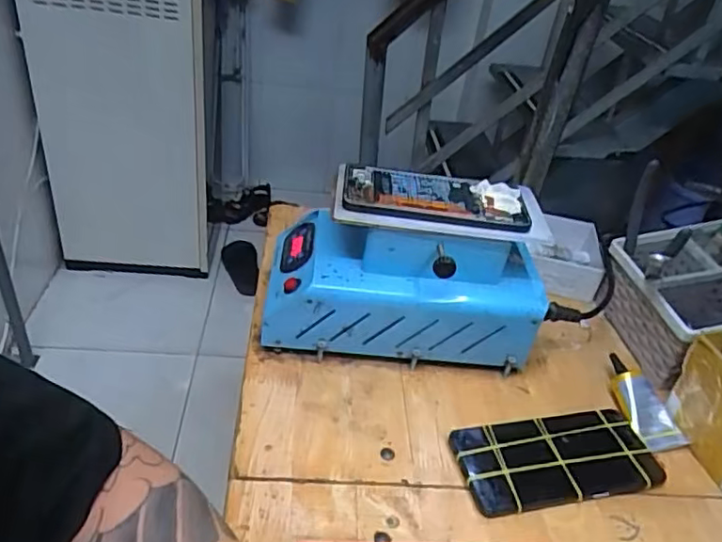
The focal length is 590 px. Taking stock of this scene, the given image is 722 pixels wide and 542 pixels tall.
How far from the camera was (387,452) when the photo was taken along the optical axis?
470 mm

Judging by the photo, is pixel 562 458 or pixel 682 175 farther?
pixel 682 175

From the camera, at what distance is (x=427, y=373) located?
0.547 m

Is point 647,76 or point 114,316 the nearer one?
point 647,76

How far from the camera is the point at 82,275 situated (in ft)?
6.207

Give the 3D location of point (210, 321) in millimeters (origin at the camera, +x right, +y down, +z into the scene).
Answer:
(-449, 150, 1762)

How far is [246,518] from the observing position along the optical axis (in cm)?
41.1

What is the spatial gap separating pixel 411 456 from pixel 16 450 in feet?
0.928

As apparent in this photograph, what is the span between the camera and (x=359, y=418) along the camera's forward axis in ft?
1.623

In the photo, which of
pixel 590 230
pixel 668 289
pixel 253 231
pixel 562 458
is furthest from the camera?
pixel 253 231

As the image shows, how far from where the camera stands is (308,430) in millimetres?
477

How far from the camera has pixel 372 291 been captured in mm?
510

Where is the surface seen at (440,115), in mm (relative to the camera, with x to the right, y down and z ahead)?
(267, -523, 1991)

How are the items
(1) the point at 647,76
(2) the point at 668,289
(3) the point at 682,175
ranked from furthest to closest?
(3) the point at 682,175 → (1) the point at 647,76 → (2) the point at 668,289

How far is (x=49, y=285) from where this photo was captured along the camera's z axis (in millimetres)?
1903

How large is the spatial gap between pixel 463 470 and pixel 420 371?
4.34 inches

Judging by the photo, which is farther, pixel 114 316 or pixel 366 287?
pixel 114 316

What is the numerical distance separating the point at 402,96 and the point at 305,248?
812mm

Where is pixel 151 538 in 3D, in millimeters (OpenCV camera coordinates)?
(-111, 142, 313)

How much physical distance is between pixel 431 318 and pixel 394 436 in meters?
0.105

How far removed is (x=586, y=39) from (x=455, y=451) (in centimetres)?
42.9

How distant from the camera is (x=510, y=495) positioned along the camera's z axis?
44.5 centimetres

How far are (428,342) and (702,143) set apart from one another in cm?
145.7
